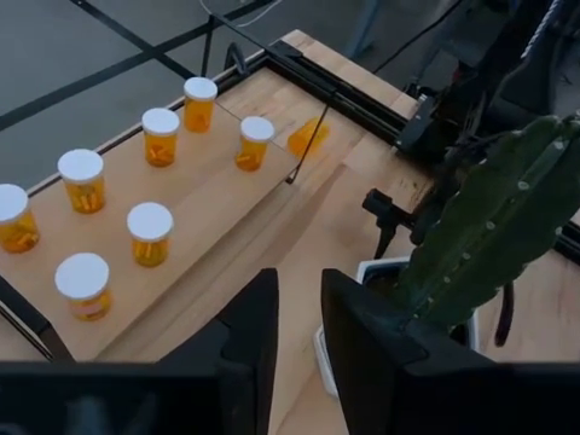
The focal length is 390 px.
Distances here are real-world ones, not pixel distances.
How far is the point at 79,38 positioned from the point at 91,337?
7.144 feet

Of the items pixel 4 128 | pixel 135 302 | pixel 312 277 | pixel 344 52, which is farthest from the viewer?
pixel 344 52

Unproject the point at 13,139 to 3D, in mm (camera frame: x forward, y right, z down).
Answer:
(1546, -1142, -323)

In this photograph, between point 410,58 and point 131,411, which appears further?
point 410,58

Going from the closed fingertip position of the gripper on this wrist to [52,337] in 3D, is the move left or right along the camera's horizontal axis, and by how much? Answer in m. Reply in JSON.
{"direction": "left", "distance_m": 0.167}

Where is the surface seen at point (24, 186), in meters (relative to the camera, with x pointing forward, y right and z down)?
(1.437, -1.017, -0.119)

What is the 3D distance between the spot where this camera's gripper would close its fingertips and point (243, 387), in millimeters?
67

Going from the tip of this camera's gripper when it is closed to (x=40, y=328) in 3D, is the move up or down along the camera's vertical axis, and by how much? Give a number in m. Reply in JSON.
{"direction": "down", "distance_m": 0.051}

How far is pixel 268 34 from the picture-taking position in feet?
8.181

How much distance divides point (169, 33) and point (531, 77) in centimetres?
225.7

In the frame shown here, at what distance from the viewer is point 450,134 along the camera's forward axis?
69.6cm

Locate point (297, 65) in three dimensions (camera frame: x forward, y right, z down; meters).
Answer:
(0.799, 0.015, -0.309)

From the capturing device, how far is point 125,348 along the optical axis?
0.414 metres

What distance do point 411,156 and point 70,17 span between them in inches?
87.21

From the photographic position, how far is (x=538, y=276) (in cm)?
66.8

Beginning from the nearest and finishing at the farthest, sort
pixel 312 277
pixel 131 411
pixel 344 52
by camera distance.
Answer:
1. pixel 131 411
2. pixel 312 277
3. pixel 344 52

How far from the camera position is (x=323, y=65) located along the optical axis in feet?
2.764

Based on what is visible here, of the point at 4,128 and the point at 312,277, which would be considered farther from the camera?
the point at 4,128

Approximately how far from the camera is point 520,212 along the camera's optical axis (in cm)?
24.4

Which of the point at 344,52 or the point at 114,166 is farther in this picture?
the point at 344,52

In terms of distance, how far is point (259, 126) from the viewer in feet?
1.693

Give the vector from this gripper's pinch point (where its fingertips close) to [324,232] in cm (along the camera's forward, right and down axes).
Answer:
(47.9, 4.7, 0.2)

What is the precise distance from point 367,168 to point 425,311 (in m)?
0.406

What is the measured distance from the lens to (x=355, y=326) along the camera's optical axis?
0.078 m

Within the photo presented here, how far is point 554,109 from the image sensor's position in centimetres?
44.4

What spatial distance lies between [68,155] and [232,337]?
0.420 m

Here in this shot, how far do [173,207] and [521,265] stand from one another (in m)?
0.375
